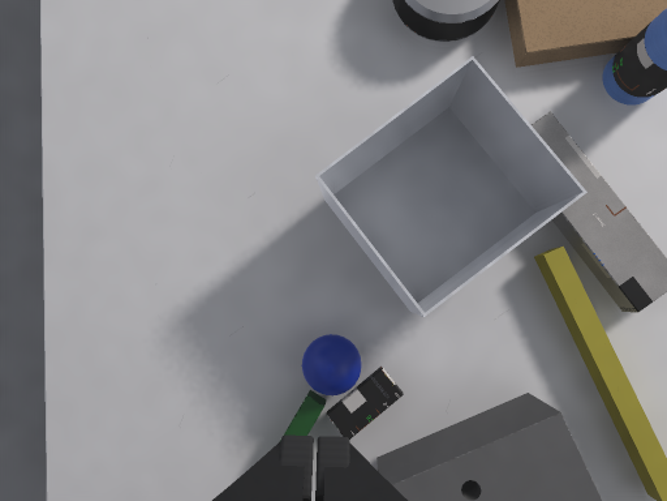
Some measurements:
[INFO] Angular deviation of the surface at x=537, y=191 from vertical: 0 degrees
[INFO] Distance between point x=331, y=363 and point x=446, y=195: 0.16 m
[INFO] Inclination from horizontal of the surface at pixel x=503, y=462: 0 degrees
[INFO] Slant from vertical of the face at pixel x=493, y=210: 90 degrees
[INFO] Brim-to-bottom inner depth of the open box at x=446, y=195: 0.08 m
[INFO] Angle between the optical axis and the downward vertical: 6 degrees
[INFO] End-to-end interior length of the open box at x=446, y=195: 0.12 m
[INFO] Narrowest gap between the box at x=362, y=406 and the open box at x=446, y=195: 0.05 m
